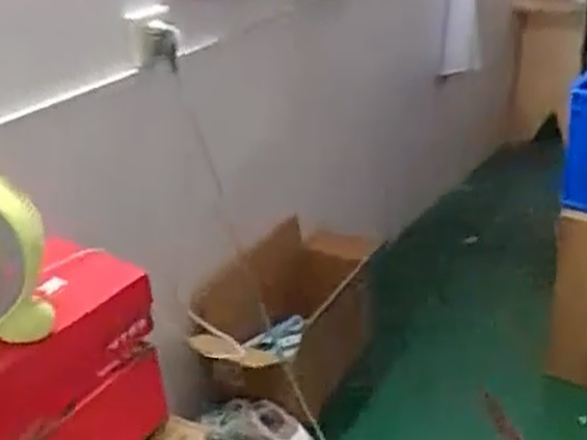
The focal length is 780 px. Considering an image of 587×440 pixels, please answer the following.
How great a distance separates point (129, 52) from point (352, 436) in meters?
0.811

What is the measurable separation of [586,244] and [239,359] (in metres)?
0.681

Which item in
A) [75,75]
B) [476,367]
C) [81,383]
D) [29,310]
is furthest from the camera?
[476,367]

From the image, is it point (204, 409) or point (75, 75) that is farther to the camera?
point (204, 409)

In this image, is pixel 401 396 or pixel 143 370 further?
pixel 401 396

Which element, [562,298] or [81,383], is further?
[562,298]

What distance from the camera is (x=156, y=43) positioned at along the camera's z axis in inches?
52.49

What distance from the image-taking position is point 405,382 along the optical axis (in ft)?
4.945

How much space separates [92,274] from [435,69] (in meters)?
1.348

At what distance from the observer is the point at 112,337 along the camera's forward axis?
1142 millimetres

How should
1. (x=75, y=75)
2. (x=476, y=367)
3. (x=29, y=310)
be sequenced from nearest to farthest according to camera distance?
(x=29, y=310) < (x=75, y=75) < (x=476, y=367)

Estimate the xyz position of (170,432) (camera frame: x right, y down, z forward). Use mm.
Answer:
(-188, 327, 1197)

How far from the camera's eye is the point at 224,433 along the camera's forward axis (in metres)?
1.552

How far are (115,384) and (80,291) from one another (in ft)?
0.492

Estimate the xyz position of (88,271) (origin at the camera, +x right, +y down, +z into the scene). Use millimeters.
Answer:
(-301, 76, 1154)

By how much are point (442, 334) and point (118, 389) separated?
0.653 metres

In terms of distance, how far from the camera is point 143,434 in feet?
3.871

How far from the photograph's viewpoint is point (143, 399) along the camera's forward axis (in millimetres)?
1181

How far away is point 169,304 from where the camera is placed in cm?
160.3

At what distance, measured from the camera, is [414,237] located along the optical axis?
61.17 inches

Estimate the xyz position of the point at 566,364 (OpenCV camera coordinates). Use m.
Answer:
(0.551, 0.292, 1.563)

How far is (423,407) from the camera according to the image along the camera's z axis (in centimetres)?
145.2

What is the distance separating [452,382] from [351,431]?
0.216 metres
